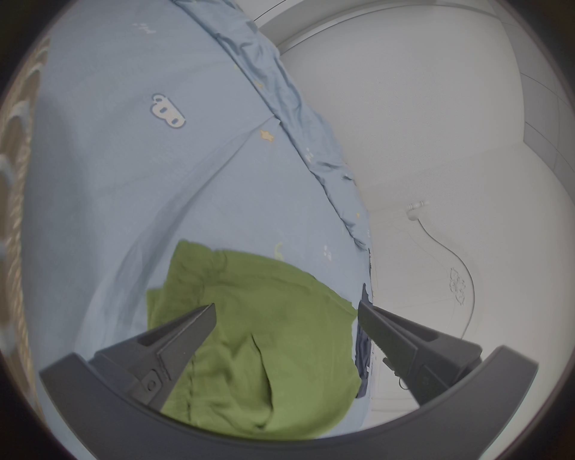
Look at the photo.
From this vantage point, how far off is the spot at (369, 132) in mm? Roughly is fine.
Depth: 1156 mm.
How far is the spot at (341, 98) from where the picture was taken in mm? Roughly is fine.
I'd say 997 mm.
What's the 3D distance the spot at (369, 132) to the spot at (247, 164) in mm? Roughly is fine.
Best guess: 1467 mm.
What is the distance between the spot at (275, 173) and the spot at (295, 110), measured point to point in mm? Roughly is fine.
About 252 mm.
how far is the spot at (341, 98) from the spot at (308, 91) in real life
In mm, please. Roughly is fine.
272 mm
95 mm: is the spot at (247, 164) farther than that from the camera? Yes or no?
Yes
Could you figure out which of the spot at (295, 110) and the spot at (345, 280) is farther away?
The spot at (345, 280), it's more distant.
